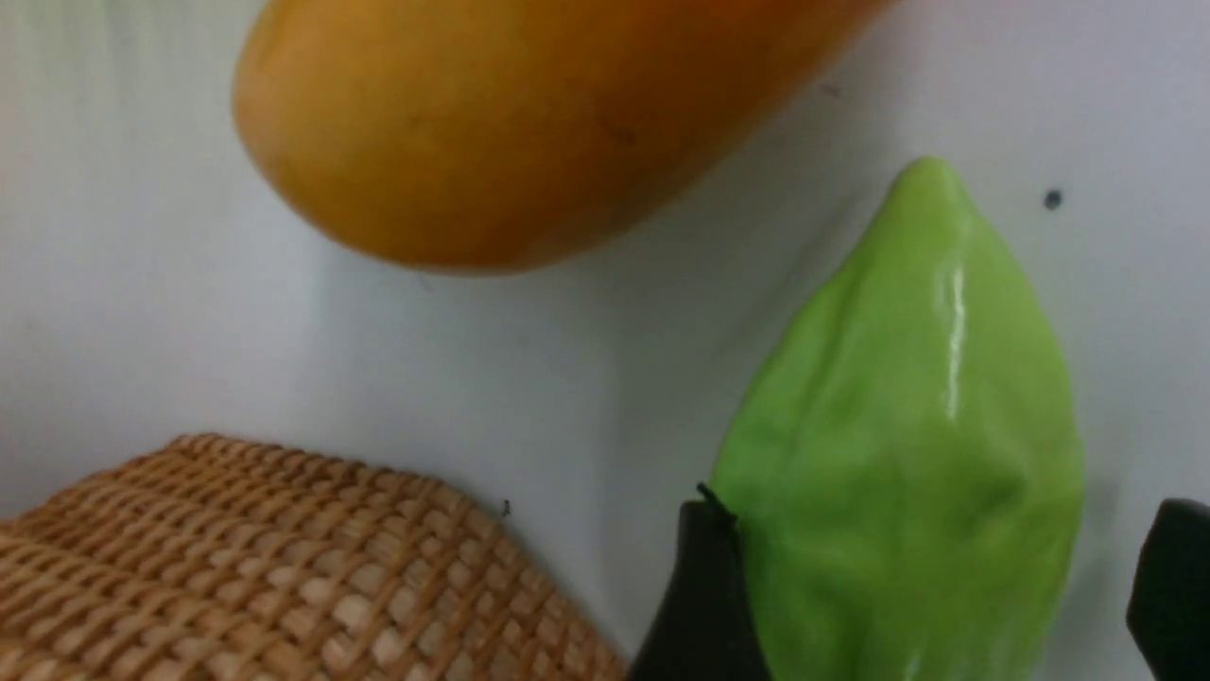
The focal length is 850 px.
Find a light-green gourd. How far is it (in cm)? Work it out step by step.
Pixel: (907, 426)
Edge pixels: (734, 419), (1073, 419)
Size in the image = 1073 - 734 = 339 px
Actual size ≈ 4.4 cm
Distance from the camera = focal length × actual size / size in the image = 850 × 4.4 / 339 = 11.0 cm
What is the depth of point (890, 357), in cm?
10.9
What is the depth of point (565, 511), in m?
0.169
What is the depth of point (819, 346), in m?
0.116
